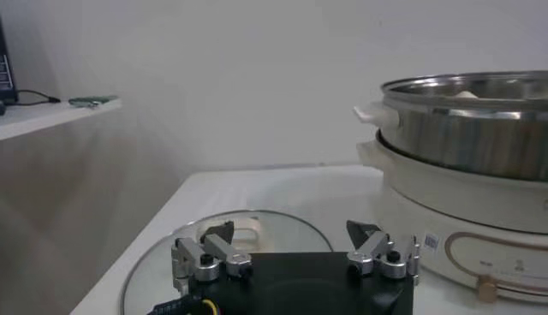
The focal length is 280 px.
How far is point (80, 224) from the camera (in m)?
0.835
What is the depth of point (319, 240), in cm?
42.5
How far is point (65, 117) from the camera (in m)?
0.455
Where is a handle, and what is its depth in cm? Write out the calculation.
Pixel: (378, 114)
Endpoints: (356, 115), (398, 115)
Size in the image = 398 − 356 = 42 px
Actual size ≈ 4.9 cm
Depth = focal length × actual size / size in the image = 280 × 4.9 / 42 = 32.7 cm
